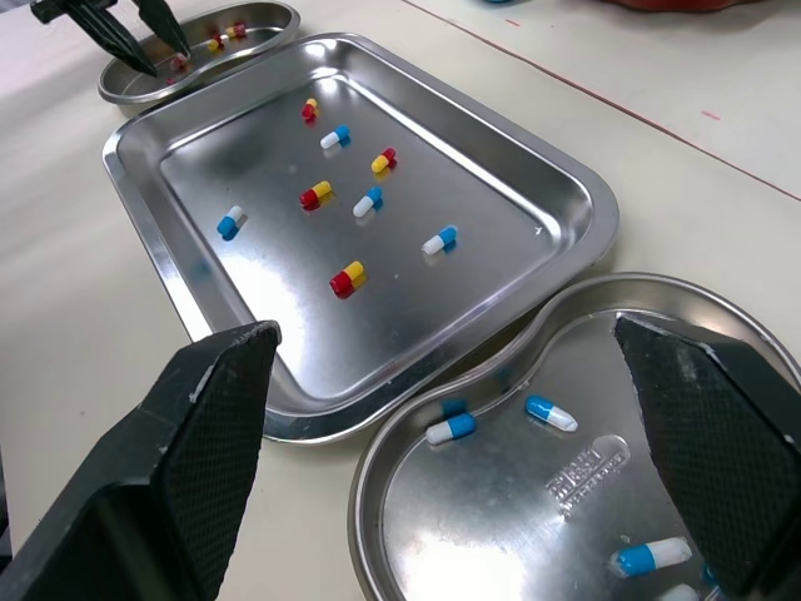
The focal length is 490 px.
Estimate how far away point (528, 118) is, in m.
0.321
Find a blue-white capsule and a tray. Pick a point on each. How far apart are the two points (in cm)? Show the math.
Blue-white capsule: at (457, 426), depth ≈ 19.6 cm
Tray: at (532, 213), depth ≈ 27.0 cm
Difference in the image plane ≈ 11.1 cm
Depth difference = 27.0 − 19.6 = 7.4 cm
Total distance = √(difference in the image plane² + depth difference²) = √(11.1² + 7.4²) = 13.3 cm
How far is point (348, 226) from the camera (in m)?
0.288
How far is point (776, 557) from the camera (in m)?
0.062
